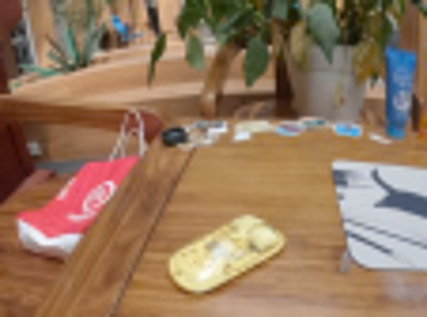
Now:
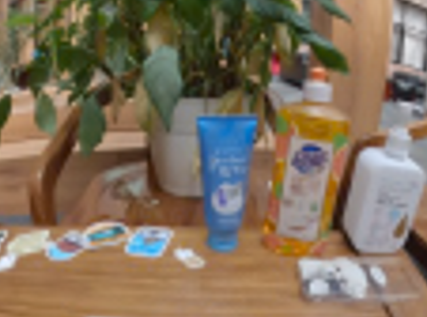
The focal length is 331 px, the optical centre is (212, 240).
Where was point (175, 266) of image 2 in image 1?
[372, 143]
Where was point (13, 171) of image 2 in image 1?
hidden
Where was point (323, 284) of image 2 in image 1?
out of view
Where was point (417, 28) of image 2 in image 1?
out of view
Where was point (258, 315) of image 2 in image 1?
out of view
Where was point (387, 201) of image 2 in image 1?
out of view
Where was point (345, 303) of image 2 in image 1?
out of view
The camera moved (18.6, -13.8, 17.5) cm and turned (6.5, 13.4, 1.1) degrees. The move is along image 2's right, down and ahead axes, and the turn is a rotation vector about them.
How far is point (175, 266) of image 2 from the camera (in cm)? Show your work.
In image 1: (372, 143)
Lens distortion: too large to triangulate
Estimated depth ≈ 37.6 cm
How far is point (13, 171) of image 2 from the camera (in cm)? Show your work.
In image 1: hidden, so can't triangulate
Estimated depth ≈ 136.5 cm
